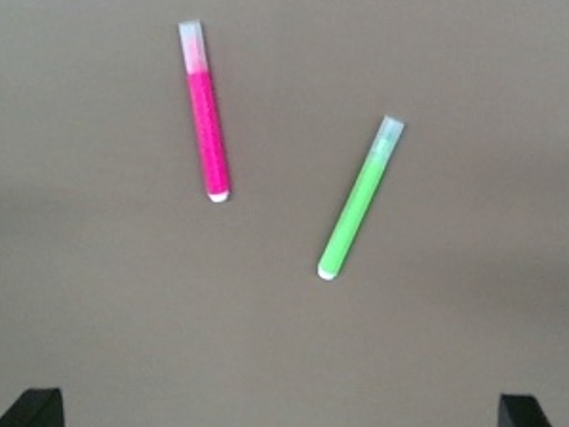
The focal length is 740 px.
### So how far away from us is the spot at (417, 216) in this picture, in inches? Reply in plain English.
In this image, the depth of the spot at (417, 216) is roughly 21.9 inches.

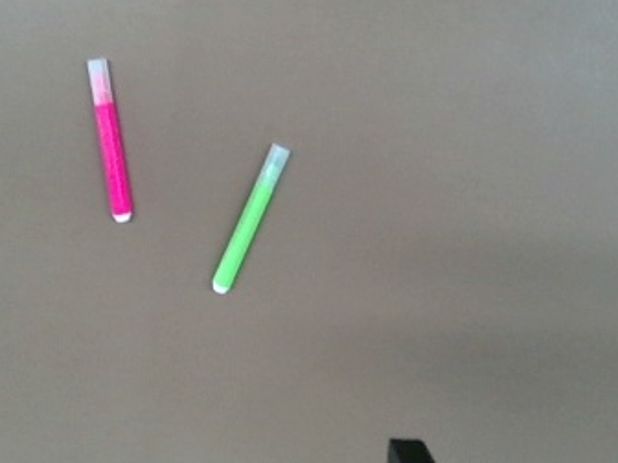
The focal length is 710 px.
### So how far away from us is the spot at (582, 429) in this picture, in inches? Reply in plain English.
In this image, the depth of the spot at (582, 429) is roughly 26.2 inches.

